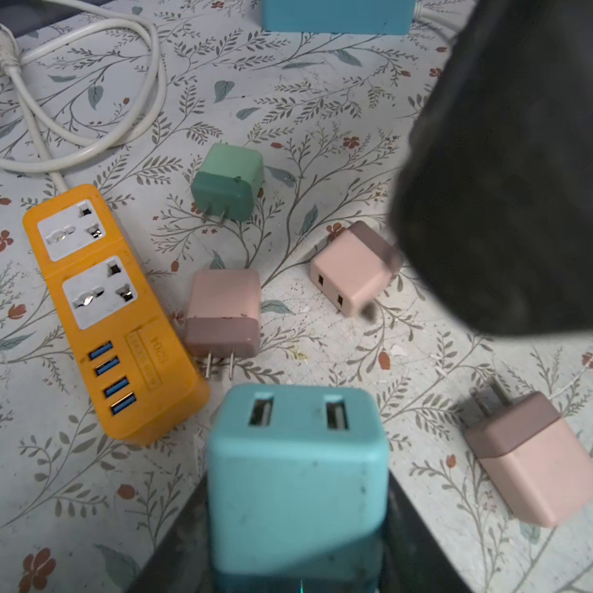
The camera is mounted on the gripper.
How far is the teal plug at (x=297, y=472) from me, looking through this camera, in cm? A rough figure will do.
From the viewpoint of this photo, the teal plug at (x=297, y=472) is 7 cm away.

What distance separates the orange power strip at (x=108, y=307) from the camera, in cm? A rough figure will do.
The depth of the orange power strip at (x=108, y=307) is 19 cm.

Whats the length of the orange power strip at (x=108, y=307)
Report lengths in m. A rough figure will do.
The true length of the orange power strip at (x=108, y=307), not its pixel size, is 0.16 m.

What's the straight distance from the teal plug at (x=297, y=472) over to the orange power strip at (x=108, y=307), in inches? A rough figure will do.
As the crow flies, the teal plug at (x=297, y=472) to the orange power strip at (x=108, y=307) is 6 in.

